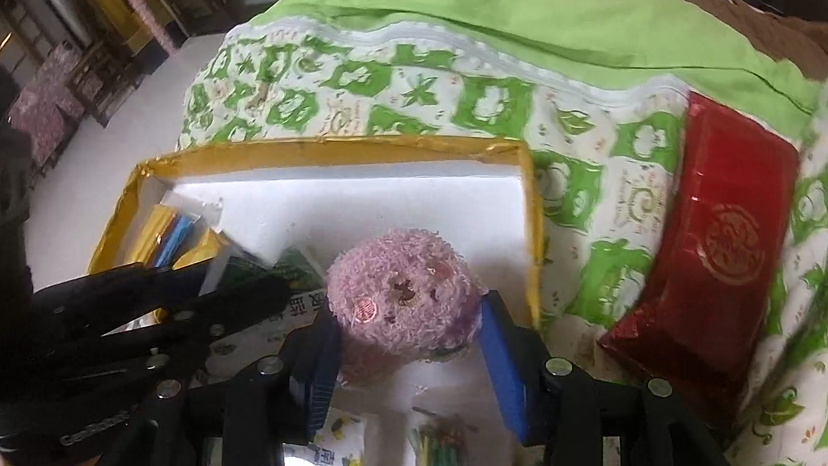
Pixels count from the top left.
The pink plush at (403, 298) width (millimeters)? 44 millimeters
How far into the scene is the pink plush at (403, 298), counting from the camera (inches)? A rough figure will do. 4 inches
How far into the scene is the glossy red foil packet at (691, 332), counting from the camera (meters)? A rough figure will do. 0.10 meters
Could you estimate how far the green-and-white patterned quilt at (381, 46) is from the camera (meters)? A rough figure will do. 0.23 meters
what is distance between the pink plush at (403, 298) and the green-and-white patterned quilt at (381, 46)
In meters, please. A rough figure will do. 0.19 meters
